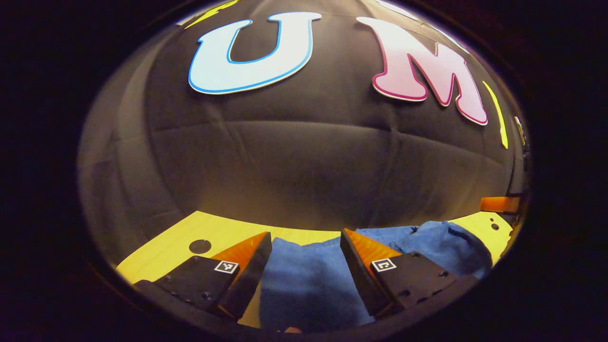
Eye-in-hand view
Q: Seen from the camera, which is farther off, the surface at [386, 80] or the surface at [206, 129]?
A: surface at [206, 129]
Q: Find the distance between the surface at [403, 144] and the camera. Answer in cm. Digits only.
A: 20.5
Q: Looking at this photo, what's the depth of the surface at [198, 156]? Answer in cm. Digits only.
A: 27.0
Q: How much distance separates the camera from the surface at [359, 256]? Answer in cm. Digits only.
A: 9.1
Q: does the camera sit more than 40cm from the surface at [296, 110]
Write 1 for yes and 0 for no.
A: 0
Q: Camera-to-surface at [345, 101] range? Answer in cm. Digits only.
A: 19.1
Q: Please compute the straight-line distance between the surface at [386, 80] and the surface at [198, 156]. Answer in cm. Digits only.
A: 38.8
